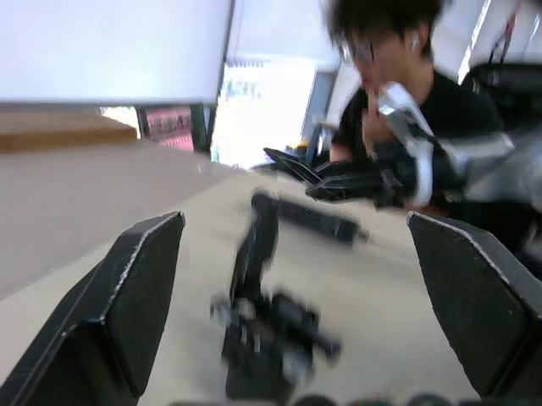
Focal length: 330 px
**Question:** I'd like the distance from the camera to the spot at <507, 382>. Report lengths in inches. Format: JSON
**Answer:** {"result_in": 2.5}

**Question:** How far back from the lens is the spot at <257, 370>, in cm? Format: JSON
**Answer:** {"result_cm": 20.0}

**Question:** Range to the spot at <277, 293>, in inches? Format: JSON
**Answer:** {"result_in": 8.7}

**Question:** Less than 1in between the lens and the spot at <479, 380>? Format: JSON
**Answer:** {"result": false}

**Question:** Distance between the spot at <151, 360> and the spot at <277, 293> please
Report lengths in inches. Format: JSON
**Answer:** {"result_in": 5.9}

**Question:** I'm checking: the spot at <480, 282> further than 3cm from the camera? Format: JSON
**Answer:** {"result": true}

